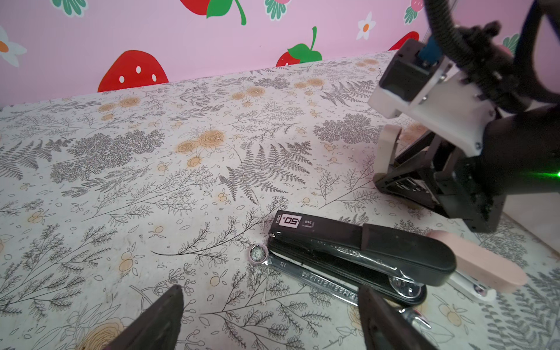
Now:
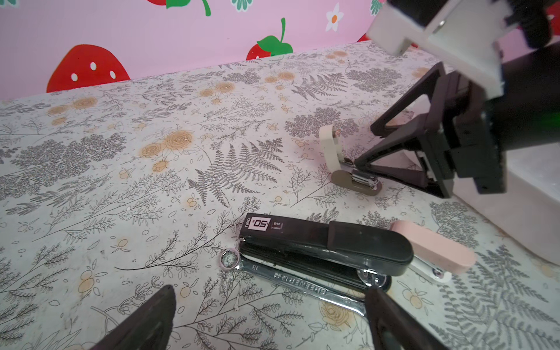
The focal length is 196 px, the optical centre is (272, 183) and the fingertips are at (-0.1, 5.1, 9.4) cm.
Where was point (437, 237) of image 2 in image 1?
[481, 251]
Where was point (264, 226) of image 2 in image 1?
[295, 223]
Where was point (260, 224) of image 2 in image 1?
[290, 221]
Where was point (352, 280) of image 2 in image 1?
[383, 288]
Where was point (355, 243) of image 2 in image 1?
[392, 247]
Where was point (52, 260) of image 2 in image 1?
[98, 239]
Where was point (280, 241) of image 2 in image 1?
[310, 240]
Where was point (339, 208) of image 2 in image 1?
[369, 214]
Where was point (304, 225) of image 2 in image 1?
[336, 226]
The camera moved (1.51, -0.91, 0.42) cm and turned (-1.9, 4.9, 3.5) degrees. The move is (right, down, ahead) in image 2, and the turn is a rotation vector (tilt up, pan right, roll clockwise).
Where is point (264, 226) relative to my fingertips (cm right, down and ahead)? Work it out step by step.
Match in image 1: (295, 223)
Lens distortion: small
Without the rotation = (295, 223) rotated by (1.9, -4.9, -3.5) degrees = (280, 215)
Disparity in x = 280 - 264 = 16 px
Pixels from centre = 280 - 272 = 8 px
Depth = (focal length * move right - pixels from centre * move ahead) / disparity = (196 * 1.51 - 8 * 0.42) / 16 = (295.96 - 3.36) / 16 = 292.6 / 16 = 18.3 cm
Right of the camera ≈ -0.7 cm
Down from the camera ≈ 3.8 cm
From the fingertips = (right, down, depth) - fingertips = (-0.7, 3.8, 18.3) - (-0.1, 5.1, 9.4) = (-0.6, -1.3, 8.9) cm
Is that point where the fingertips would close? no
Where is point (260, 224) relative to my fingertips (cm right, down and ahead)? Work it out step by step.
Match in image 1: (290, 221)
Lens distortion: small
Without the rotation = (290, 221) rotated by (1.9, -4.9, -3.5) degrees = (275, 213)
Disparity in x = 275 - 260 = 15 px
Pixels from centre = 275 - 272 = 3 px
Depth = (focal length * move right - pixels from centre * move ahead) / disparity = (196 * 1.51 - 3 * 0.42) / 15 = (295.96 - 1.26) / 15 = 294.7 / 15 = 19.6 cm
Right of the camera ≈ -1.2 cm
Down from the camera ≈ 3.9 cm
From the fingertips = (right, down, depth) - fingertips = (-1.2, 3.9, 19.6) - (-0.1, 5.1, 9.4) = (-1.1, -1.2, 10.2) cm
Is that point where the fingertips would close? no
